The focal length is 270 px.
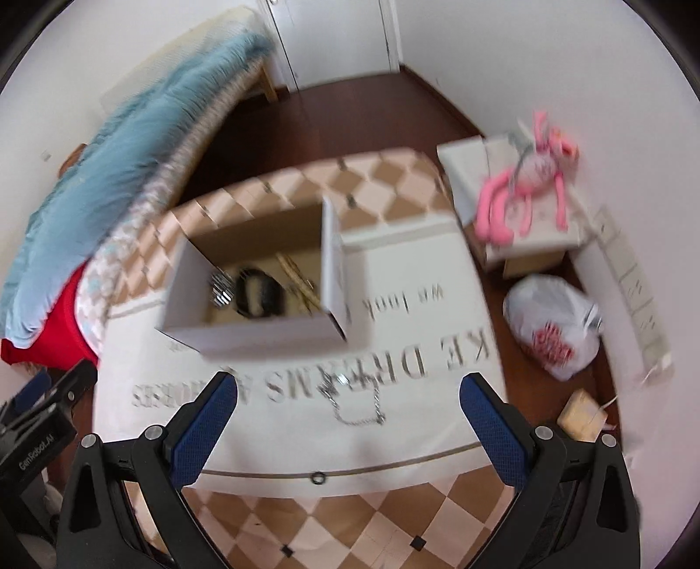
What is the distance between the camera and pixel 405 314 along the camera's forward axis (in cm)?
25.5

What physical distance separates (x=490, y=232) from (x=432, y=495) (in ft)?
1.721

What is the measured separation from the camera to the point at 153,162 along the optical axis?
49.7cm

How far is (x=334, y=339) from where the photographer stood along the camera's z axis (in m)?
0.248

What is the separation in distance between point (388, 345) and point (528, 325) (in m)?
0.479

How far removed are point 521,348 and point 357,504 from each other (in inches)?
24.95

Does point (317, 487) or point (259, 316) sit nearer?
point (317, 487)

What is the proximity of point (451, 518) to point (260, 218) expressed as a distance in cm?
34.0

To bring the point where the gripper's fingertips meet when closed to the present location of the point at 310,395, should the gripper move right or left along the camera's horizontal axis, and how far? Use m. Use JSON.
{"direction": "left", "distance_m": 0.035}

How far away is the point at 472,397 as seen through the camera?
94mm

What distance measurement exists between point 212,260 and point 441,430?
0.318 meters

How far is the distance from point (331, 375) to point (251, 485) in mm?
140

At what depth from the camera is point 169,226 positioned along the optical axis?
405mm

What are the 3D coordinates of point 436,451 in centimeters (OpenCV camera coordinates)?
(7.5, 13.0, 19.3)

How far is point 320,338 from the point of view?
0.793 ft

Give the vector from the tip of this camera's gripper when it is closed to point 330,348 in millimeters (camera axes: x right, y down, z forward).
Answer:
(-17, 11, 124)

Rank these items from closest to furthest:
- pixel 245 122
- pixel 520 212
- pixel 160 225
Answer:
pixel 160 225 → pixel 520 212 → pixel 245 122

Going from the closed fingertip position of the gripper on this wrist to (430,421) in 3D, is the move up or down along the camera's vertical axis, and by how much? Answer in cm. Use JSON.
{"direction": "down", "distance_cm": 6.9}

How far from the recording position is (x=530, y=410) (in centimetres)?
54.0

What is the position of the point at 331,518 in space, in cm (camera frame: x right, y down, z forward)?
(-1.4, 19.5, 17.9)

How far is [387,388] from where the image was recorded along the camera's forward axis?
0.227 meters

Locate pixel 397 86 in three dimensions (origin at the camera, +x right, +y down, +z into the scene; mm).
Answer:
(353, -1513, 1467)

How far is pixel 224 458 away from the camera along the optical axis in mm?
218

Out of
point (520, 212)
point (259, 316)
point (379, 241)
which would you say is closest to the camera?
point (259, 316)

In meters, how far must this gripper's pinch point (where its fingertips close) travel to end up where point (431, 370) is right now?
0.125

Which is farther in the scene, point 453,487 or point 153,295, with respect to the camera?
point 153,295

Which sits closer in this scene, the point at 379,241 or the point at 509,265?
the point at 379,241
